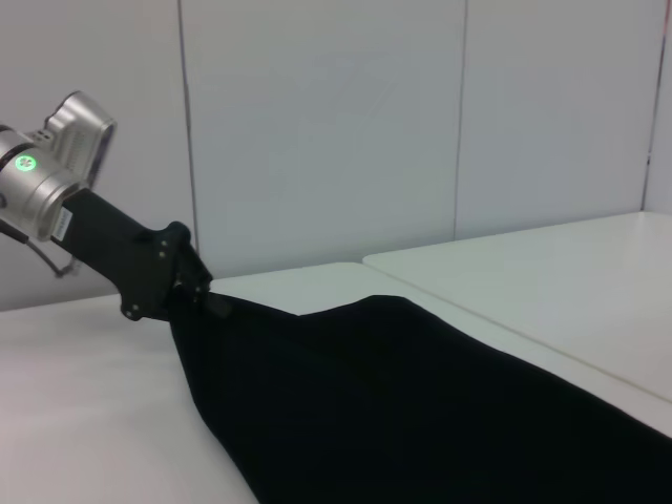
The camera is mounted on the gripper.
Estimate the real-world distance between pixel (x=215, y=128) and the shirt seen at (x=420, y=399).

44.6 cm

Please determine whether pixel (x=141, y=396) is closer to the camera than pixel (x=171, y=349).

yes

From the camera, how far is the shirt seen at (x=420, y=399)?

46.5 cm

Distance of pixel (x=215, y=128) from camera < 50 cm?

no

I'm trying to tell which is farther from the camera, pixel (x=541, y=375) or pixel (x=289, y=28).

pixel (x=289, y=28)

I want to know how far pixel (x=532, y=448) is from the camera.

40.7 cm

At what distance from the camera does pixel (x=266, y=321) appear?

59.0 cm

